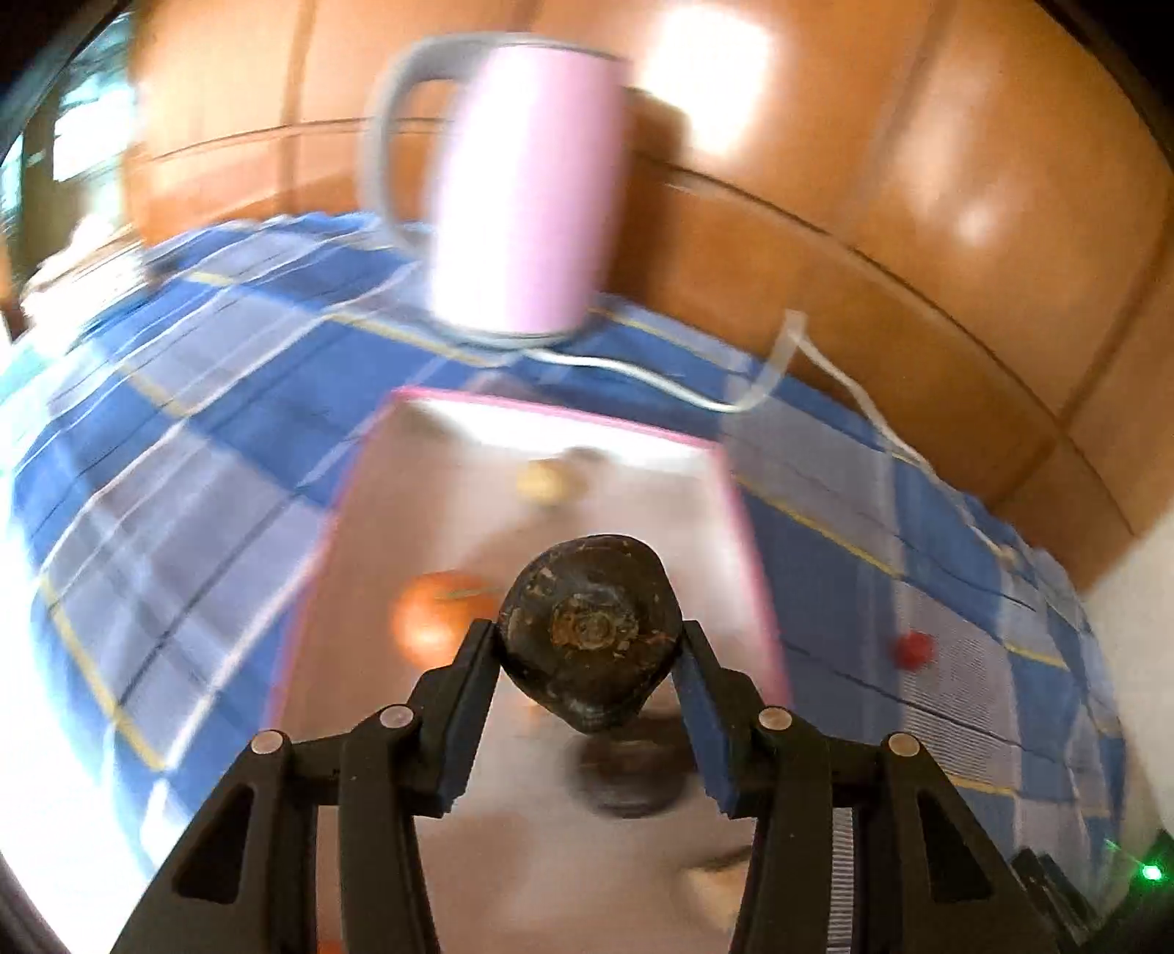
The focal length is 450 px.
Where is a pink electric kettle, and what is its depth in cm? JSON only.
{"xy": [523, 187], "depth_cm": 23.4}
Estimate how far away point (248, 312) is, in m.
0.300
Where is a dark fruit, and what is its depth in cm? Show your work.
Position in the image: (588, 624)
Edge pixels: (535, 701), (649, 548)
Size in the image = √((649 - 535)² + (701 - 548)²) = 191 px
Real size ≈ 4.7 cm
Distance from the camera = focal length · real size / size in the image = 450 · 4.7 / 191 = 11.1 cm
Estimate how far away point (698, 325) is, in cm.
44.4
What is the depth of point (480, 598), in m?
0.156
